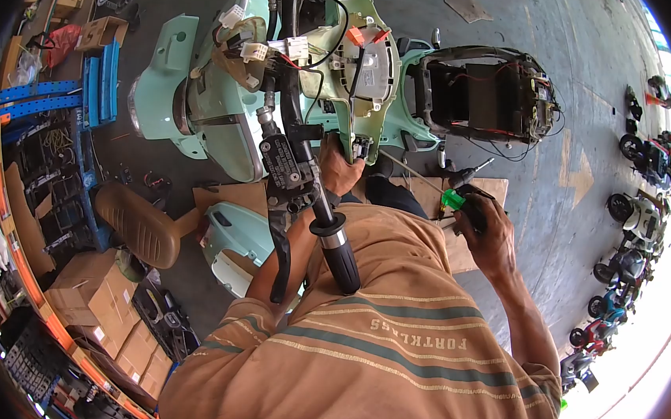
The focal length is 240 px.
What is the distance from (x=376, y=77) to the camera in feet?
1.299

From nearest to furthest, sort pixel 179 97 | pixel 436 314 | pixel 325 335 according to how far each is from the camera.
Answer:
pixel 325 335
pixel 436 314
pixel 179 97

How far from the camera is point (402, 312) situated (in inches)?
10.83

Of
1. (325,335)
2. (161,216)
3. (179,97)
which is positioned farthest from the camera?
(161,216)

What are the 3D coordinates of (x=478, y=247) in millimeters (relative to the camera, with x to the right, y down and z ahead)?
(218, 58, 322)

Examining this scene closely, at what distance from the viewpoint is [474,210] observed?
0.342m

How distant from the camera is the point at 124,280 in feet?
4.173

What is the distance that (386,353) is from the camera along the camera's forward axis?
0.197 meters

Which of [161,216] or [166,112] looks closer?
[166,112]

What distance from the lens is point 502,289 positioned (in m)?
0.290

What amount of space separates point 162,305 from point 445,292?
2.225 meters

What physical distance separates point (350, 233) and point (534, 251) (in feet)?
7.997

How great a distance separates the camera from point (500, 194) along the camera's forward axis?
146.3cm

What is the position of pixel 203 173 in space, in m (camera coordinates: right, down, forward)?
(-0.796, -0.220, 1.303)

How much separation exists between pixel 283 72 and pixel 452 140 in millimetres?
1376

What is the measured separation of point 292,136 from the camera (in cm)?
23.7

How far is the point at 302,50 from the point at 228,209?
1189mm

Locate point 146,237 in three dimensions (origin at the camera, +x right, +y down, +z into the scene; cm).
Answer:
(-89.5, 13.0, 88.9)

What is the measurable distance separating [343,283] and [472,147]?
1448 millimetres

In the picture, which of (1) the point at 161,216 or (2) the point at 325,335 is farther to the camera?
(1) the point at 161,216

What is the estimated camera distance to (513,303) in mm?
277

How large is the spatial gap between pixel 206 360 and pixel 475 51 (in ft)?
3.382

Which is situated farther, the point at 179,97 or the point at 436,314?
the point at 179,97
